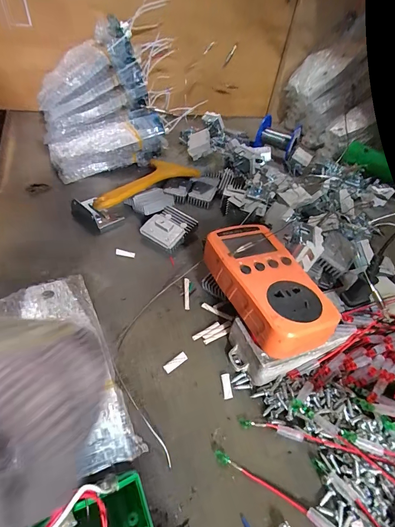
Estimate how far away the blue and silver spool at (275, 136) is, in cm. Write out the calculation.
Edges: (258, 128), (297, 143)
True size ≈ 7.6 cm
Size in pixels = √((297 - 258)² + (143 - 128)²) = 42 px
Focal length ≈ 310 px
Depth = focal length · true size / size in pixels = 310 · 7.6 / 42 = 56.1 cm
